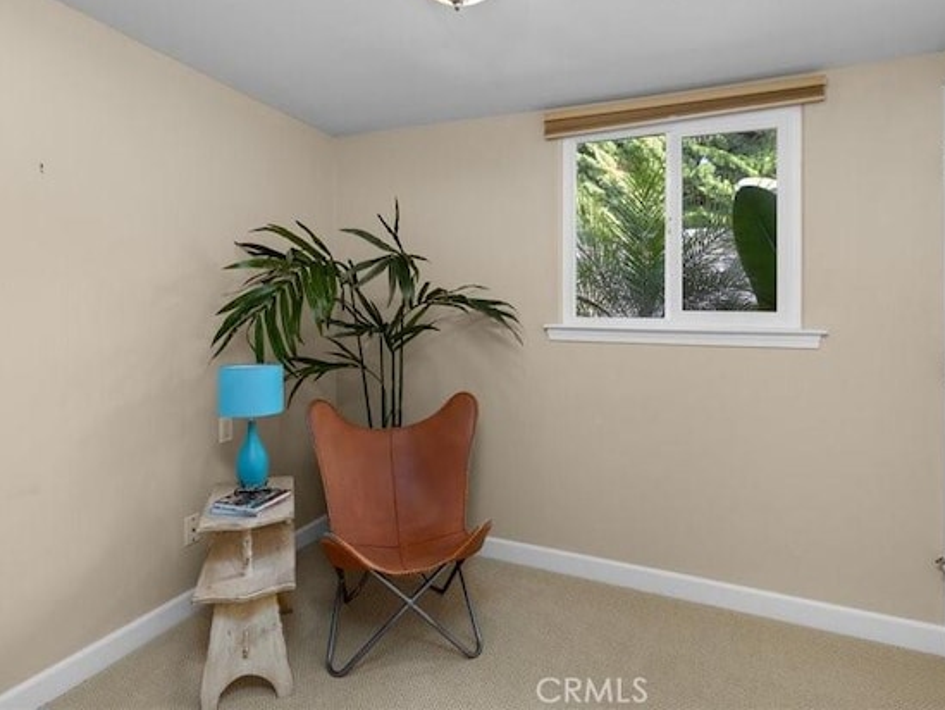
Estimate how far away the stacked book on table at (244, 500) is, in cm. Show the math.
Edges: (209, 504), (284, 499)
Real span ≈ 27.1 cm
Span in pixels = sqrt((284 - 209)^2 + (504 - 499)^2) = 75 px
Focal length ≈ 570 px
Distance = focal length * real span / span in pixels = 570 * 27.1 / 75 = 206.0 cm
